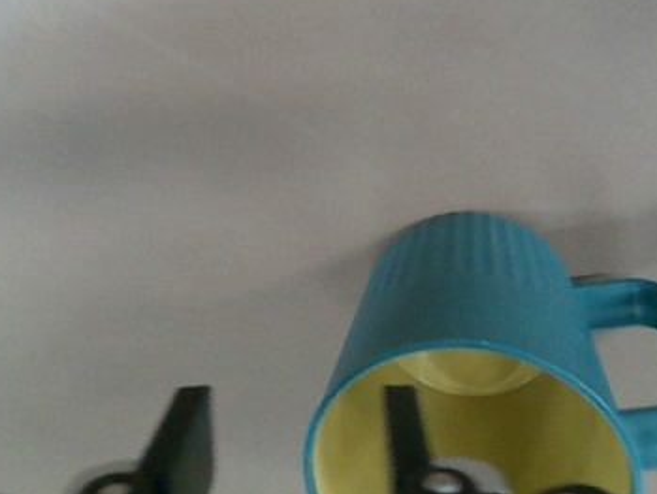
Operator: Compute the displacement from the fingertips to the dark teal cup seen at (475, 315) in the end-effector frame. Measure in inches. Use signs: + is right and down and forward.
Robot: [1.8, -0.6, 1.1]
